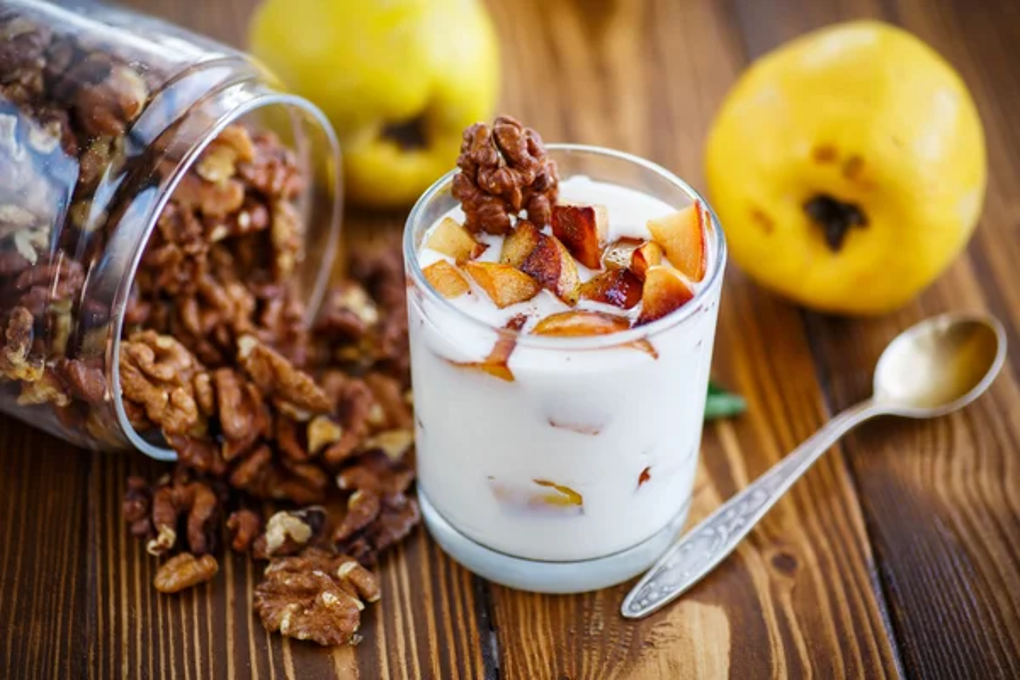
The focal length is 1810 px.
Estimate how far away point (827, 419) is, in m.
0.489
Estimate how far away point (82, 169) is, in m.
0.424
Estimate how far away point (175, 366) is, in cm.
45.2
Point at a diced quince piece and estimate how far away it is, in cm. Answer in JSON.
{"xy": [582, 323], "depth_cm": 39.0}
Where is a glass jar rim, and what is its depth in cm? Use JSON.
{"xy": [162, 203], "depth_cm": 42.5}
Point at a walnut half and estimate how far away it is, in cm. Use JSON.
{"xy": [315, 597], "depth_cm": 43.1}
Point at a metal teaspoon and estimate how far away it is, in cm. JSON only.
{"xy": [898, 388], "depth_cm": 49.0}
